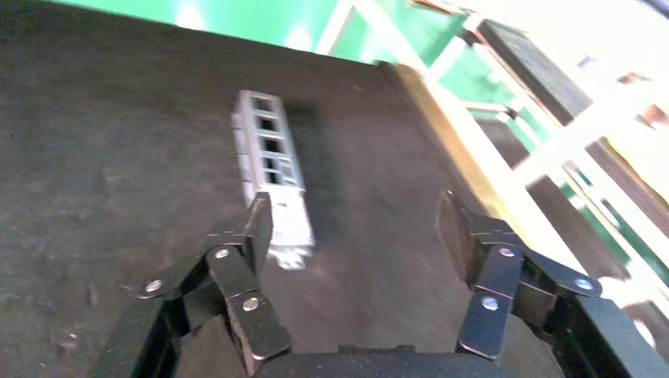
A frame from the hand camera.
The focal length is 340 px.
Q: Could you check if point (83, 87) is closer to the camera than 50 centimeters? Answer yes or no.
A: yes
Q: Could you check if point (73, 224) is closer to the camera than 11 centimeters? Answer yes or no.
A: no
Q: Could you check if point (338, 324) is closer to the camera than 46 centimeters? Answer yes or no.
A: yes
